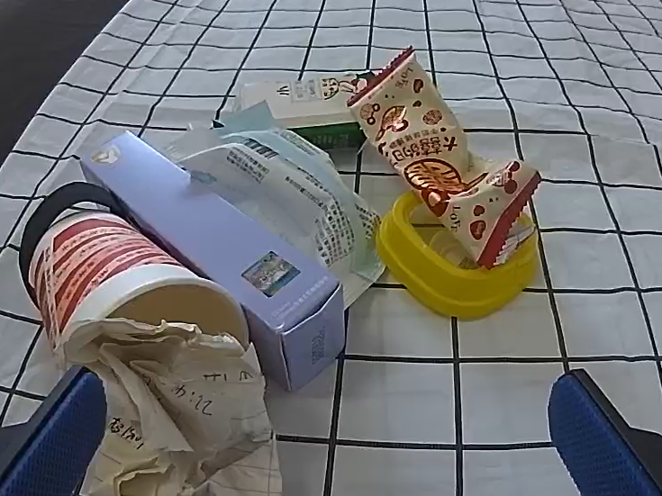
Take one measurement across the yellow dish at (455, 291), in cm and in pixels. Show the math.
Physical size ~ 7.2 cm
Edges: (376, 238), (528, 283)
Apparent size = sqrt((528 - 376)**2 + (283 - 238)**2) = 159 px
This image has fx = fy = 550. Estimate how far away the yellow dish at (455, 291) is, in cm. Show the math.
Distance = focal length * physical size / apparent size = 550 * 7.2 / 159 = 24.9 cm
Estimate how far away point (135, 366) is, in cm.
15.3
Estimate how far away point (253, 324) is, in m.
0.188
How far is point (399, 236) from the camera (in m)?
0.239
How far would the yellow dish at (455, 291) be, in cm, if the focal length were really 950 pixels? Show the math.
Distance = focal length * physical size / apparent size = 950 * 7.2 / 159 = 43.0 cm
